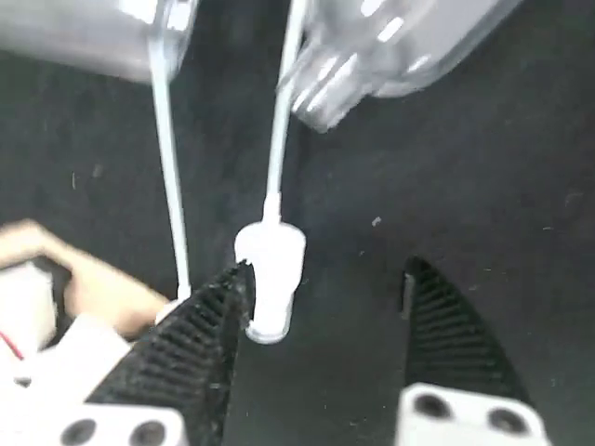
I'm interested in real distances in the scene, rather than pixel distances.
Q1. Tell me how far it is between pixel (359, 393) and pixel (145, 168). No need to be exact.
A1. The distance is about 13 cm.

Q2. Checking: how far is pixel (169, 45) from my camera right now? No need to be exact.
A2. Close to 10 cm.

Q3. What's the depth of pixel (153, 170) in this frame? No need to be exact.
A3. I'd estimate 15 cm.

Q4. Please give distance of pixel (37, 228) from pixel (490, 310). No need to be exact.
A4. Roughly 18 cm in a straight line.

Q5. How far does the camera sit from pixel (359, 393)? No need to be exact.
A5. About 19 cm from the camera.

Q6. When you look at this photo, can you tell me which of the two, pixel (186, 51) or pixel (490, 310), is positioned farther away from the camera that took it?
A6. Pixel (490, 310) is the farther one.

